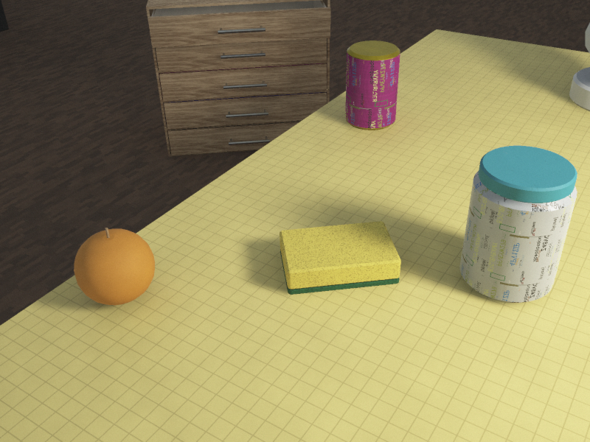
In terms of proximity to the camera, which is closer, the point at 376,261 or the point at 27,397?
the point at 27,397

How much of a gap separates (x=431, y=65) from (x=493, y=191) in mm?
639

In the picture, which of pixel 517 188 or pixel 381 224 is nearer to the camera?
pixel 517 188

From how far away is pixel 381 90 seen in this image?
0.872m

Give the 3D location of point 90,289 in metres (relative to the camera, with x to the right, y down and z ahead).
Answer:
(-0.185, 0.062, 0.569)

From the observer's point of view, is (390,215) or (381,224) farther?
(390,215)

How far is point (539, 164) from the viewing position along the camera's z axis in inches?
21.86

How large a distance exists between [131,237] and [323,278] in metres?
0.185

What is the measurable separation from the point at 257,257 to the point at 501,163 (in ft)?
0.857

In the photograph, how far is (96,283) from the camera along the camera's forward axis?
0.564 m

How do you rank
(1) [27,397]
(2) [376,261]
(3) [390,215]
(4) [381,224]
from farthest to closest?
(3) [390,215] > (4) [381,224] > (2) [376,261] > (1) [27,397]

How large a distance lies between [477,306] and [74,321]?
0.376 m

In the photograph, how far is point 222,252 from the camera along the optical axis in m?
0.670

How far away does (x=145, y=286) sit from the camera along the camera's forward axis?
0.589 metres

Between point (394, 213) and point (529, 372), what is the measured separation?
0.258 meters

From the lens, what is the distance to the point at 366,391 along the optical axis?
508 mm

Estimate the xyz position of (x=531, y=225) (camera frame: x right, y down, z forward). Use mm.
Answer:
(202, 3, 536)

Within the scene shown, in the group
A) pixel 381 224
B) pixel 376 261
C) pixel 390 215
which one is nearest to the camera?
pixel 376 261

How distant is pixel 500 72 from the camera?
1087mm

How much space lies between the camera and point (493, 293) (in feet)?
1.924

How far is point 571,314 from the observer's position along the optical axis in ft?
1.895

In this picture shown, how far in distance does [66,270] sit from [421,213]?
4.119ft

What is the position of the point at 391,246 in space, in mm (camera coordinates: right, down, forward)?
(96, 25, 623)
